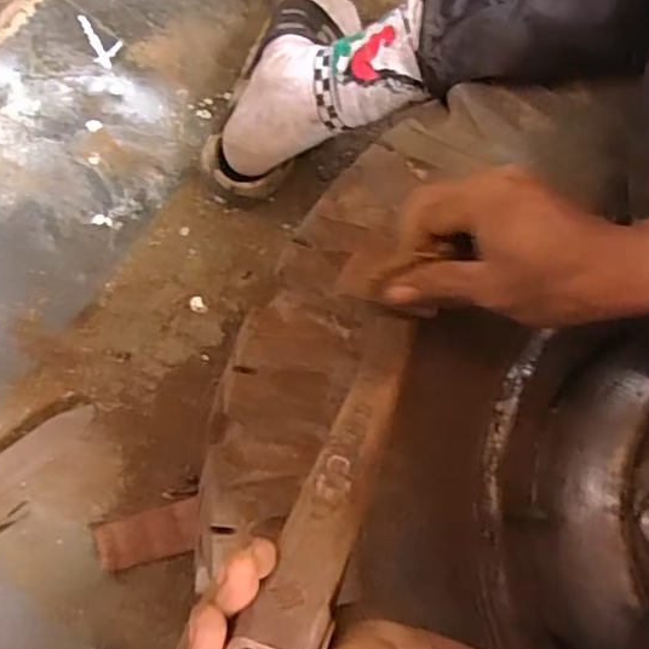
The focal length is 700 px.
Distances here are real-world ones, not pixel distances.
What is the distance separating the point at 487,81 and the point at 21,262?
0.44 meters

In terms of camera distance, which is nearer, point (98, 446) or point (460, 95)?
point (460, 95)

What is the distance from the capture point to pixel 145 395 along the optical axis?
0.63 metres

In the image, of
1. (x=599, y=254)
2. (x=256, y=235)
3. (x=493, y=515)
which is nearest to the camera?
(x=599, y=254)

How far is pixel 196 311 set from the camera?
65.7 cm

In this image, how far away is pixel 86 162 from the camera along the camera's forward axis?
0.68m

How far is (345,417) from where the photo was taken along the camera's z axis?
1.168 ft

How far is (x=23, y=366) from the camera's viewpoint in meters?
0.61

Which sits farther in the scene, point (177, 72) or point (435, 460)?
point (177, 72)

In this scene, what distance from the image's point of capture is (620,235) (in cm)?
37.0

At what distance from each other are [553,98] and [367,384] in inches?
11.15

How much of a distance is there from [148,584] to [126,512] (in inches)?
2.38

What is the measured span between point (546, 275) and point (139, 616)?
1.389 ft

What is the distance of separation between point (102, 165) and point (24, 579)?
38.7cm

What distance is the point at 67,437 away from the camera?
0.61m

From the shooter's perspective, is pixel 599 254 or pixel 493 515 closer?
pixel 599 254

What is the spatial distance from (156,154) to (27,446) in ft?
1.01

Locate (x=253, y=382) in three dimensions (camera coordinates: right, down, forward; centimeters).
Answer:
(-4.7, 3.7, 45.5)

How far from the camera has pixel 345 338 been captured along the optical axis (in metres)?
0.46

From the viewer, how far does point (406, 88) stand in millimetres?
555

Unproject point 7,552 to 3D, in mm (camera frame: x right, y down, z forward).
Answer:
(-267, 192, 577)

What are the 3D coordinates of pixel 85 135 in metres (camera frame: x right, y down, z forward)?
(-0.245, -0.194, 0.683)

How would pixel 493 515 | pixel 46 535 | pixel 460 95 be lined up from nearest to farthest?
pixel 493 515 < pixel 460 95 < pixel 46 535
